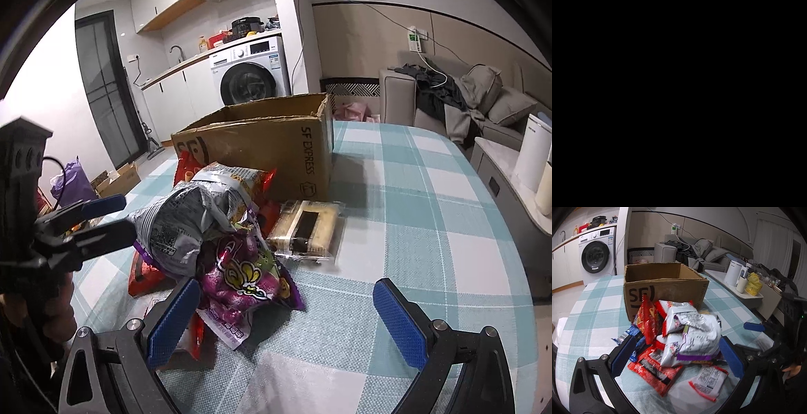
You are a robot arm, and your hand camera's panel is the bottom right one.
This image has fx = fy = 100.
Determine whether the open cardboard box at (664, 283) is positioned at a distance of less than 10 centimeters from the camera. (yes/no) no
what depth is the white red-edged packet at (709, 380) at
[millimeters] It's 140 millimeters away.
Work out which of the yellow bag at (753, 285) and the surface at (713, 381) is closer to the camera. The surface at (713, 381).
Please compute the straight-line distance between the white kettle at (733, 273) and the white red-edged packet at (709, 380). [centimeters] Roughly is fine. approx 88 centimeters
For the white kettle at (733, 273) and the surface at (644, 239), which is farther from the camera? The surface at (644, 239) sits farther back.
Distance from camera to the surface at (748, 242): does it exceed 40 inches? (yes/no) yes
